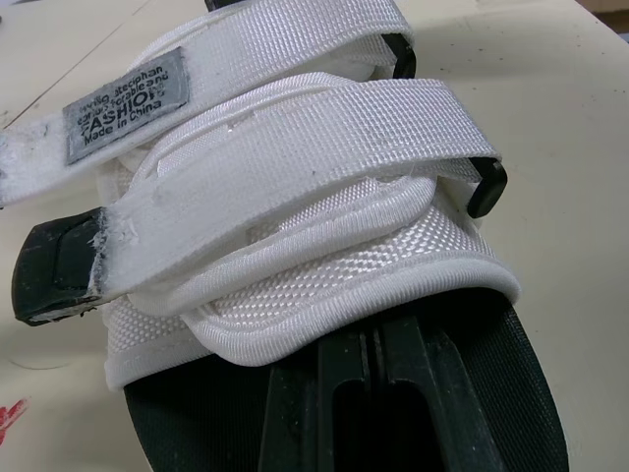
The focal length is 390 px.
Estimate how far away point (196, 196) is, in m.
0.070
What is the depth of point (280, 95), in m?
0.077
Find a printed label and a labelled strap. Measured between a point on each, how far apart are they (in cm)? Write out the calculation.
Printed label: at (153, 88), depth ≈ 8.8 cm
Labelled strap: at (269, 39), depth ≈ 8.6 cm
Gap across the image ≈ 2.9 cm
Depth gap = 8.8 - 8.6 = 0.2 cm
Total distance = √(gap across the image² + depth gap²) = √(2.9² + 0.2²) = 2.9 cm
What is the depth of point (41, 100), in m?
0.246
